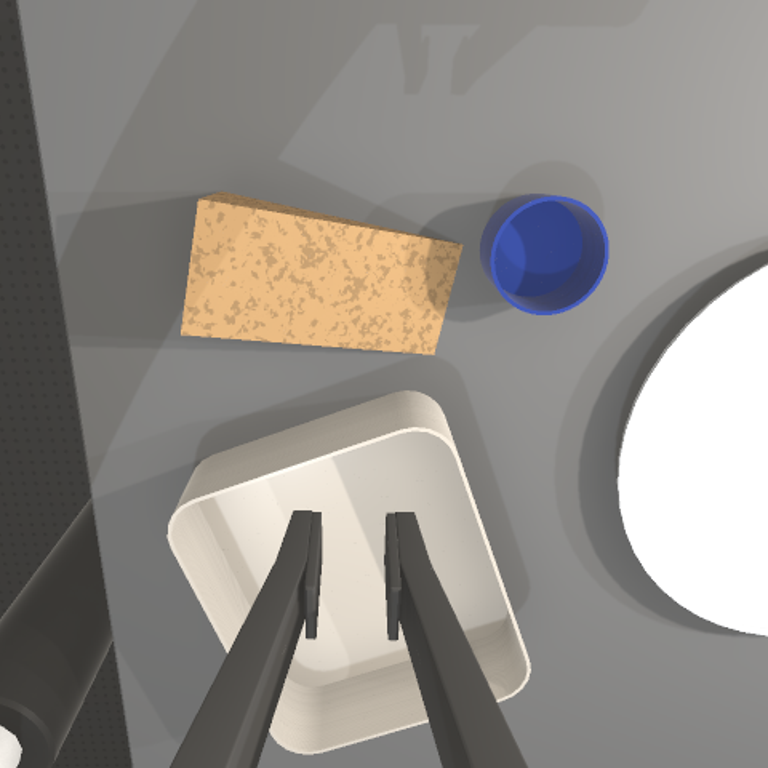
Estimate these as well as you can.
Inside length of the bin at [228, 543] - 19 cm
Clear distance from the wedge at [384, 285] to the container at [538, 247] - 1 cm
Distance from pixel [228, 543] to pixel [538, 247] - 26 cm
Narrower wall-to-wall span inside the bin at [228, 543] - 16 cm
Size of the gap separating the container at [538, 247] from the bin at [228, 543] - 7 cm
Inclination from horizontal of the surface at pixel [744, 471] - 0°
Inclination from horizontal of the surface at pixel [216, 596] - 90°
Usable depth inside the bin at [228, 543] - 5 cm
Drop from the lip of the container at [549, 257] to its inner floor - 3 cm
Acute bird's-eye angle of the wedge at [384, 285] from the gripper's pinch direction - 11°
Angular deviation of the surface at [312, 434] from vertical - 0°
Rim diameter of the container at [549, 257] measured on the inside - 6 cm
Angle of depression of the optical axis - 70°
